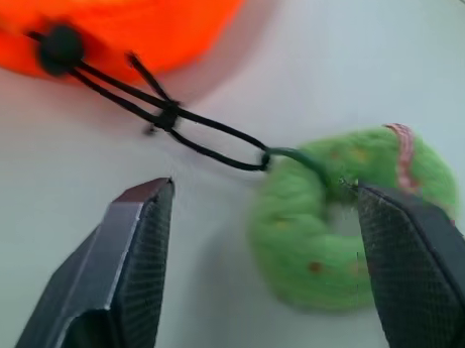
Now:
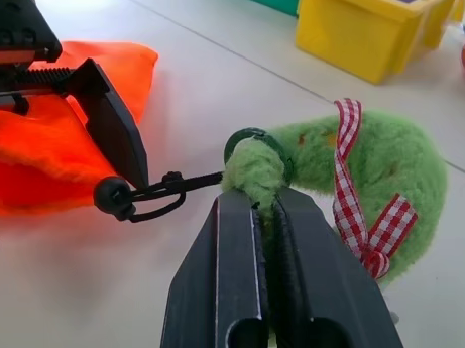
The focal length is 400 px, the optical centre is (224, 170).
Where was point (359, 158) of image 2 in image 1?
moved
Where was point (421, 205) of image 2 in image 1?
moved
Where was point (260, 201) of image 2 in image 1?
moved
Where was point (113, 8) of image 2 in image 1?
out of view
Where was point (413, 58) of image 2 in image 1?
out of view
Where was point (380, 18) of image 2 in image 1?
out of view
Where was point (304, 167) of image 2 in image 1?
moved
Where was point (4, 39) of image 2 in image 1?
out of view
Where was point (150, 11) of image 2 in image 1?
out of view
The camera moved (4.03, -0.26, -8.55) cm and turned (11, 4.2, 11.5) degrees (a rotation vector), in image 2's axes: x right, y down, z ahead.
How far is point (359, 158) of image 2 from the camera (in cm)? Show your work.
Match in image 1: it moved, so can't triangulate
Depth ≈ 10.3 cm
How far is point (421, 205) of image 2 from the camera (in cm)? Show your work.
Match in image 1: it moved, so can't triangulate
Depth ≈ 9.3 cm
